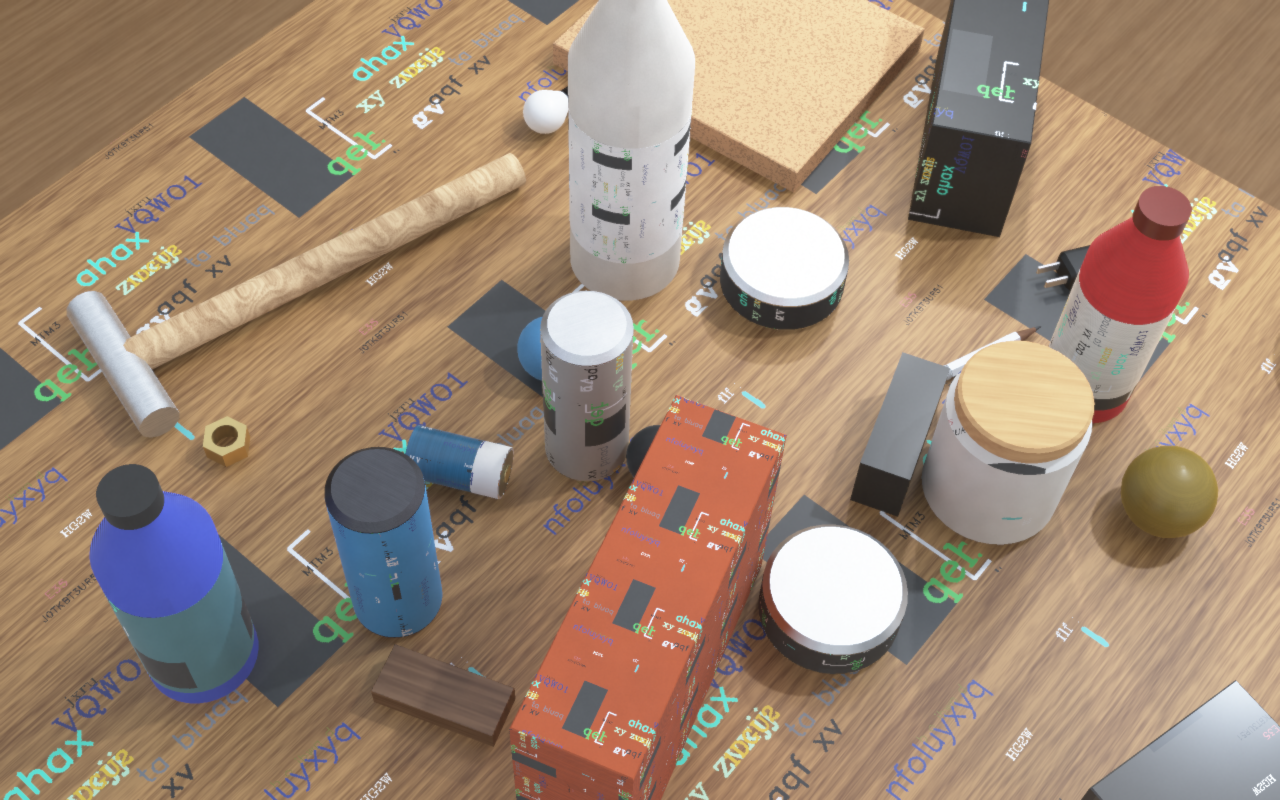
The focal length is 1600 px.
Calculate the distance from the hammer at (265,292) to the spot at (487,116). 22.9 cm
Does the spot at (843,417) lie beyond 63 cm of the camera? yep
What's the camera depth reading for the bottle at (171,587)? 81.0 cm
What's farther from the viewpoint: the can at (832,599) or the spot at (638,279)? the spot at (638,279)
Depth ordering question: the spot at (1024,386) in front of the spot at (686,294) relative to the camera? yep
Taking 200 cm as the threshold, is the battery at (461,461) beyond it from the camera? nope
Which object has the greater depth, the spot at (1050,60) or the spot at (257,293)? the spot at (1050,60)
